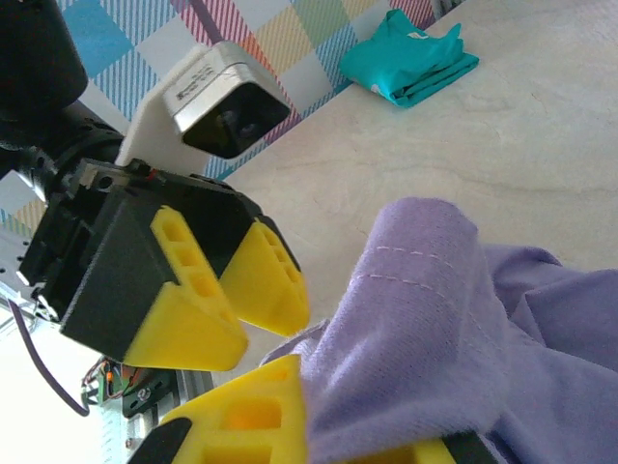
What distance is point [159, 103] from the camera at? ~6.4 inches.
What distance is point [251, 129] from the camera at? ~6.9 inches.
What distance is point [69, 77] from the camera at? ~7.1 inches.
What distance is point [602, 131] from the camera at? ~14.4 inches.
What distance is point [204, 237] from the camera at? ~8.2 inches.
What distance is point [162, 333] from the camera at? ~4.9 inches.
